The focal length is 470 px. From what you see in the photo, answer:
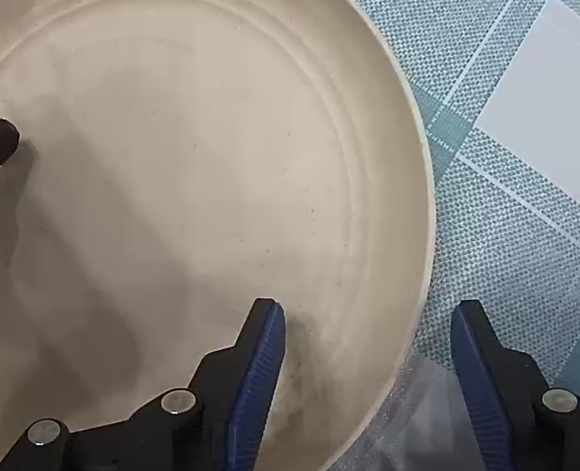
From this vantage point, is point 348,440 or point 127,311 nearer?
point 348,440

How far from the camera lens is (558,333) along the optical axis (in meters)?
0.144

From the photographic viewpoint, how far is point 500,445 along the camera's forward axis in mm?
73

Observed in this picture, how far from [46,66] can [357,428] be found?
6.36 inches

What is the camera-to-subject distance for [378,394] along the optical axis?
11.7 centimetres

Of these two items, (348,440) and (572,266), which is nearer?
(348,440)

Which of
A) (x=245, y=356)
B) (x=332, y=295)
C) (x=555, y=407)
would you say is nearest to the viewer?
(x=555, y=407)

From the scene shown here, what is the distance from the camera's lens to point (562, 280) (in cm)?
14.6

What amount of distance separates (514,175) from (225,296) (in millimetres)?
105

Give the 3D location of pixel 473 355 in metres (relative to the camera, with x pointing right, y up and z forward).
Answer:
(0.039, -0.027, 0.095)

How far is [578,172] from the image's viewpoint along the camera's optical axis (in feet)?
0.485

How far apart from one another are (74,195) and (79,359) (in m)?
0.055

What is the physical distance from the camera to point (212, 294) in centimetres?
14.6

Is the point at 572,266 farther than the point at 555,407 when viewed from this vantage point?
Yes

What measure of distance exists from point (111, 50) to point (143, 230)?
0.215ft

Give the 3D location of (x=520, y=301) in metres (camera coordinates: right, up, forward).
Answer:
(0.078, -0.024, 0.145)

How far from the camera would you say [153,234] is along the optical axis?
14.8 cm

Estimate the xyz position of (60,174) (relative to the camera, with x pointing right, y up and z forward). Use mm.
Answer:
(-81, 20, 150)

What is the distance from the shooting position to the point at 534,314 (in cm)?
14.5

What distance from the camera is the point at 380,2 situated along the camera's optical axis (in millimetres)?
153

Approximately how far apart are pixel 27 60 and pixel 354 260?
14.3cm

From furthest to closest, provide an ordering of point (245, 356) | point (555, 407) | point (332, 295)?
point (332, 295) → point (245, 356) → point (555, 407)

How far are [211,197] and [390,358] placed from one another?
7.4 centimetres
